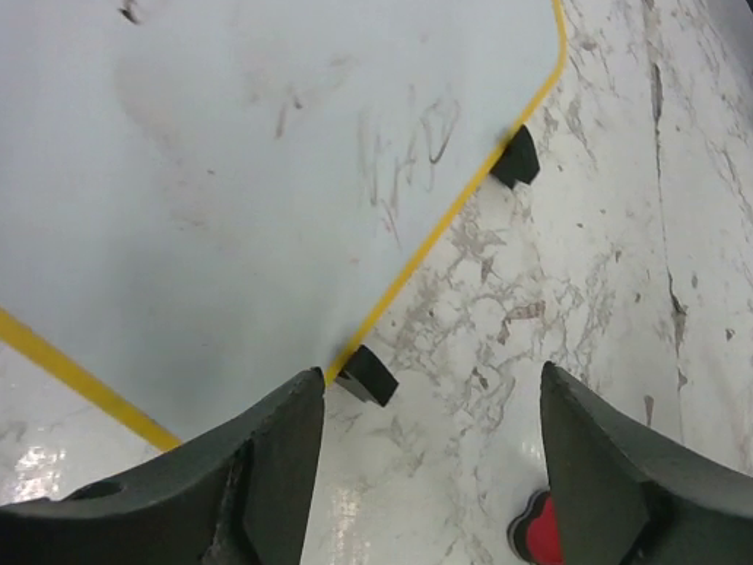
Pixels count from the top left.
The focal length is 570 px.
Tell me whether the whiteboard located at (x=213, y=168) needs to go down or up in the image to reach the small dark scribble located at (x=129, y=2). up
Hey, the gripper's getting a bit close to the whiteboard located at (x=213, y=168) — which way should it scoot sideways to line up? left
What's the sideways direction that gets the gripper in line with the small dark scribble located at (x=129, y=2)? left
